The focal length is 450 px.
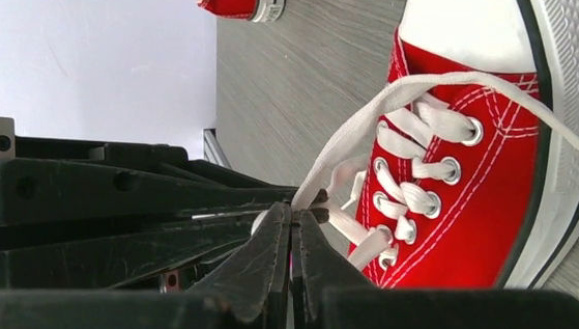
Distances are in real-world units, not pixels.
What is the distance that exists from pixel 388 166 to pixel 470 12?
2.80 inches

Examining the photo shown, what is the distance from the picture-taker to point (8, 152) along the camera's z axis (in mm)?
166

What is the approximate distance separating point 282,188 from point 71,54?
0.57 m

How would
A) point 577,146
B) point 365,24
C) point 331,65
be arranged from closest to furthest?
1. point 577,146
2. point 365,24
3. point 331,65

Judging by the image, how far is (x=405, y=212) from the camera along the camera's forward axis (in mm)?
182

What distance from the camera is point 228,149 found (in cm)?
64.5

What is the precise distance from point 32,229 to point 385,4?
20.9 centimetres

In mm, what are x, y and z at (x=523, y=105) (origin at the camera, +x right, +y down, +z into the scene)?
(69, -18, 130)

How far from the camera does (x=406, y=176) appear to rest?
18.3 centimetres

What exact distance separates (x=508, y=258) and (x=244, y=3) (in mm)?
300

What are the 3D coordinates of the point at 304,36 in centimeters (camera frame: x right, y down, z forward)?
(1.2, -10.4, 36.4)

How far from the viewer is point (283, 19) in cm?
40.0

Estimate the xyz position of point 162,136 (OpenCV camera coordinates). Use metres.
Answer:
(-0.214, -0.047, 0.757)

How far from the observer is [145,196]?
0.17 m

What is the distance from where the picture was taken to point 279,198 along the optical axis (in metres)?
0.19

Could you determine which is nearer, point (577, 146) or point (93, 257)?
point (577, 146)

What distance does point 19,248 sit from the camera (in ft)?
0.50

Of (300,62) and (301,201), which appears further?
(300,62)

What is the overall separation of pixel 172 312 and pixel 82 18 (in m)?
0.69

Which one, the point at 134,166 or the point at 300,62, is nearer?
the point at 134,166

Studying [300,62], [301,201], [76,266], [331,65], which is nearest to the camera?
[76,266]

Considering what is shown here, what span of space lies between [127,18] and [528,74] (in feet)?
2.06

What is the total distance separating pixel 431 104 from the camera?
164 millimetres
